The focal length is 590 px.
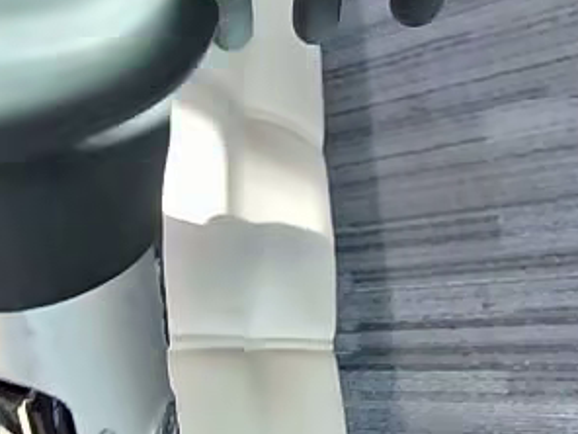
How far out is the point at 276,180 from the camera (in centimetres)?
55.0

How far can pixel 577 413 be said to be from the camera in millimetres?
561

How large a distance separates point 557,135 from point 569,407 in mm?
245

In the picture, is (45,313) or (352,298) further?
(352,298)

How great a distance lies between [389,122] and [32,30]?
63.7 centimetres

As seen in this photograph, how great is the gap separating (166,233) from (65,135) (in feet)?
1.214

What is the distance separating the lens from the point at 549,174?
1.920 feet

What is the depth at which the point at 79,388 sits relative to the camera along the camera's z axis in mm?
63

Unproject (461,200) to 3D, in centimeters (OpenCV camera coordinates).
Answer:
(17.3, -1.9, 61.6)

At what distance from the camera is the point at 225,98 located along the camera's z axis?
0.507 metres

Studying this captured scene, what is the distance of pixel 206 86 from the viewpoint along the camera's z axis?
1.584ft

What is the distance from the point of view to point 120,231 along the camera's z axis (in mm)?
60

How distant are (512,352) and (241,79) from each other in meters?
0.357

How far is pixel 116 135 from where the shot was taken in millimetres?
54

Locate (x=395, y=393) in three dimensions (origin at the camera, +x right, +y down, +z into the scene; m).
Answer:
(0.104, 0.173, 0.621)

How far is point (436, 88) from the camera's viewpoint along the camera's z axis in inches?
25.37

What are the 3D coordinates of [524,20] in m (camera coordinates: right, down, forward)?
(0.241, -0.203, 0.615)

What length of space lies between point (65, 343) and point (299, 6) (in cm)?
14.0

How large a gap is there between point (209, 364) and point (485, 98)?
39.3 cm
